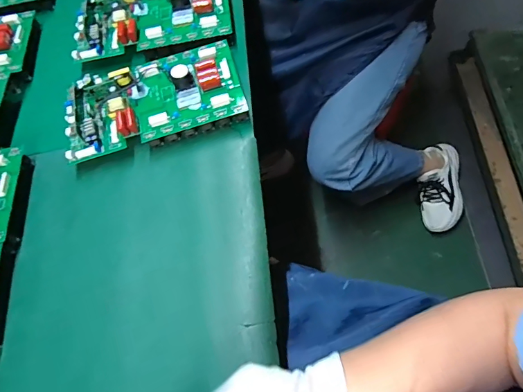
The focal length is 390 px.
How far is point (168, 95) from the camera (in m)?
0.47
